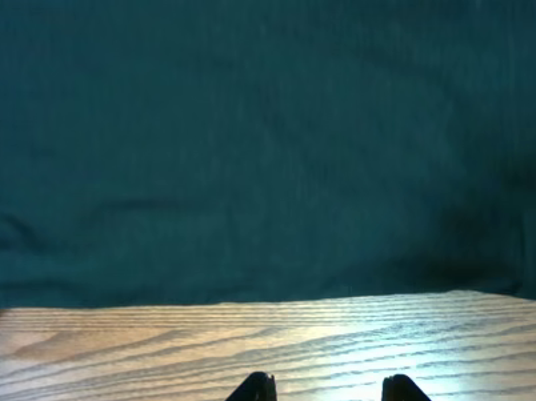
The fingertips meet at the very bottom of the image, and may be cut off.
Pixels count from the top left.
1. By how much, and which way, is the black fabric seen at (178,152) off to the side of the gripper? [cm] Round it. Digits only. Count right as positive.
-10
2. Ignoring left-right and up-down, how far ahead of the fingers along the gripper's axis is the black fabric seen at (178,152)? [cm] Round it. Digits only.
20
